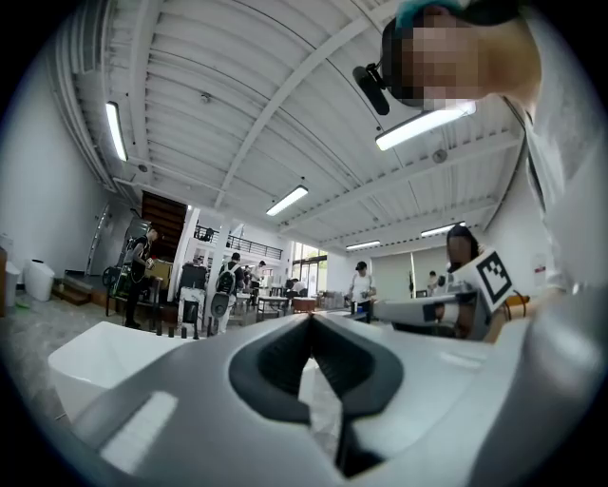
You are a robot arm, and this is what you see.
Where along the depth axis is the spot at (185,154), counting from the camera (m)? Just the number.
1.66

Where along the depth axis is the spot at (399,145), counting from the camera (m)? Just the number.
1.46

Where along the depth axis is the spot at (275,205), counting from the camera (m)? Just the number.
2.57

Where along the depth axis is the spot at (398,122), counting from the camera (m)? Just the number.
1.18

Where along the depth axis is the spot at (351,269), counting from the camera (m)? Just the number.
5.12

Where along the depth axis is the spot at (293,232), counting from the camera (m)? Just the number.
4.28

